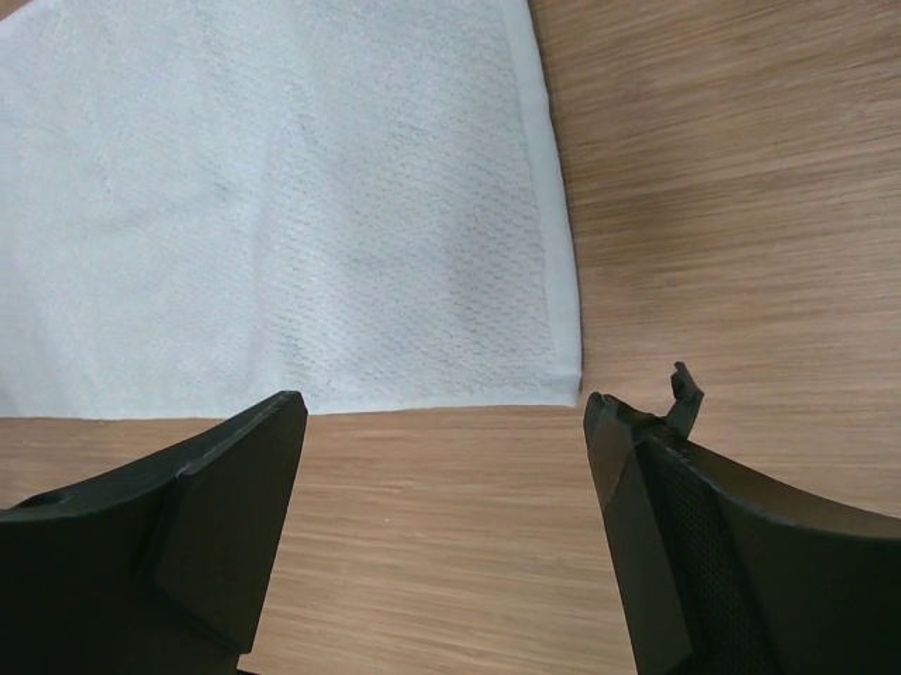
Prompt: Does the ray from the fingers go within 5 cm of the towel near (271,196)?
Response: No.

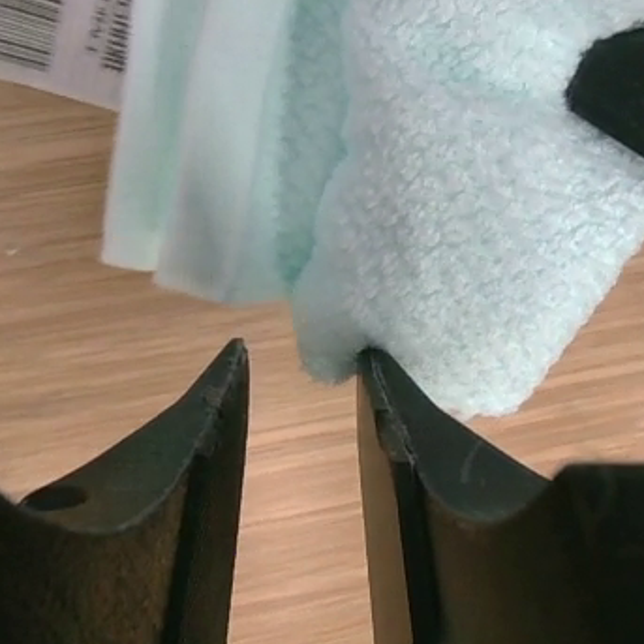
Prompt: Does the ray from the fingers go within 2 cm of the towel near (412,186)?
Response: No.

